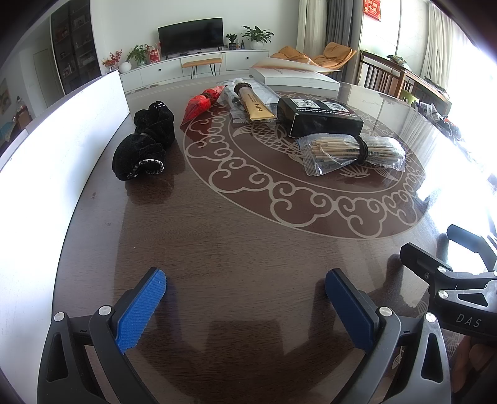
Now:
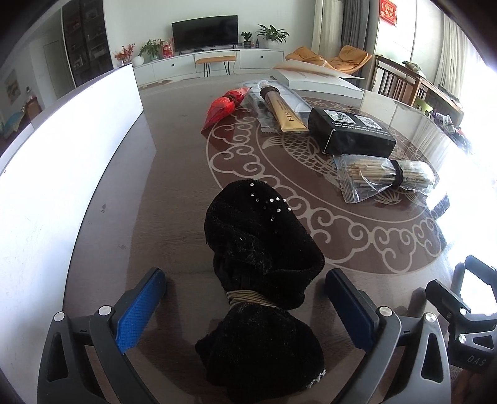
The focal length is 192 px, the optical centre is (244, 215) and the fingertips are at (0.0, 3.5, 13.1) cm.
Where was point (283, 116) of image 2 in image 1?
[252, 108]
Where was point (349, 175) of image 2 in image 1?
[311, 151]
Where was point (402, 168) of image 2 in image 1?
[366, 143]
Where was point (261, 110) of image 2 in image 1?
[234, 104]
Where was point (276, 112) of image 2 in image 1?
[247, 104]
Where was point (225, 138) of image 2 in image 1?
[200, 130]
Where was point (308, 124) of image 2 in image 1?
[277, 114]
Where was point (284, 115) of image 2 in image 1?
[254, 106]
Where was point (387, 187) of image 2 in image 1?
[352, 161]
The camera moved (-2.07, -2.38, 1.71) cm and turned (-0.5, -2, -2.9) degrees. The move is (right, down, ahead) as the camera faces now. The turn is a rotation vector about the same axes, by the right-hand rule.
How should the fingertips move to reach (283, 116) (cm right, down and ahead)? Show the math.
Match in image 1: (252, 108)
Lens distortion: too large to triangulate
Depth by eye ≈ 20.6 cm
Right of the camera ≈ 4.7 cm
Down from the camera ≈ -11.9 cm
From the fingertips = (right, down, depth) - fingertips = (4.7, -11.9, 20.6) - (0.0, 3.5, 13.1) = (4.7, -15.4, 7.5) cm
If I closed now, would that point be between the fingertips? no
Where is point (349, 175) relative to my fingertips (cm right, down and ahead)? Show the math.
Match in image 1: (311, 151)
Lens distortion: too large to triangulate
Depth by eye ≈ 15.1 cm
Right of the camera ≈ 9.5 cm
Down from the camera ≈ -3.6 cm
From the fingertips = (right, down, depth) - fingertips = (9.5, -3.6, 15.1) - (0.0, 3.5, 13.1) = (9.5, -7.1, 2.0) cm
If I closed now, would that point be between the fingertips? no
